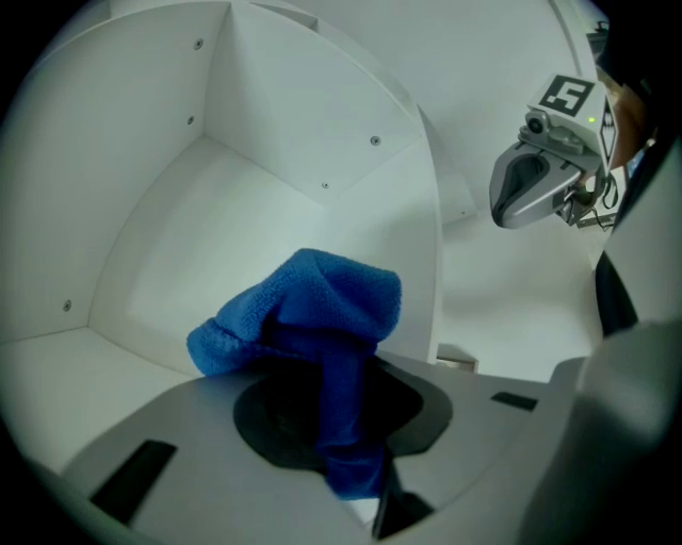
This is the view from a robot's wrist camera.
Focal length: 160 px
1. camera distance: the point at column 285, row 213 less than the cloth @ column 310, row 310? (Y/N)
N
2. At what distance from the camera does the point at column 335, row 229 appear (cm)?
26.4
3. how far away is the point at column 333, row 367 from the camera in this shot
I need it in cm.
7.0
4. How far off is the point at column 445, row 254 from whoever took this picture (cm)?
61.0
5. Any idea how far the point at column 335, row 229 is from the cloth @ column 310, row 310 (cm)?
21.3
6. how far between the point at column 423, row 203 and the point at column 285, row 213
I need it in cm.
25.0
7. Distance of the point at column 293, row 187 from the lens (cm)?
31.0
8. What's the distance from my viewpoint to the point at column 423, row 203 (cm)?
14.4
